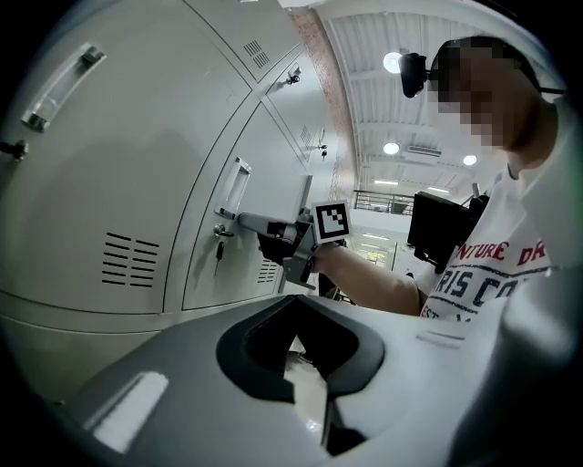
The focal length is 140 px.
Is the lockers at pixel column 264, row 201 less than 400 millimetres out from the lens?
Yes
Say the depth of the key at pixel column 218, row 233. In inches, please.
Depth: 8.3 inches.
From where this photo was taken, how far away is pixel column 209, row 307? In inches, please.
8.3 inches or so.
